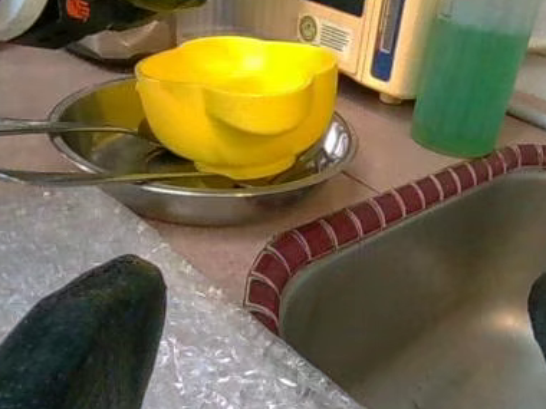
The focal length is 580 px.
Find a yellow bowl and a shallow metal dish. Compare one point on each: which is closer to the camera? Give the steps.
Yellow bowl: pixel (236, 98), depth ≈ 24.8 cm
Shallow metal dish: pixel (312, 160), depth ≈ 32.6 cm
Depths: 24.8 < 32.6
Answer: yellow bowl
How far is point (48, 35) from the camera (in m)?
0.229
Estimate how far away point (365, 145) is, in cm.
38.6
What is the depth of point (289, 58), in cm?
32.9
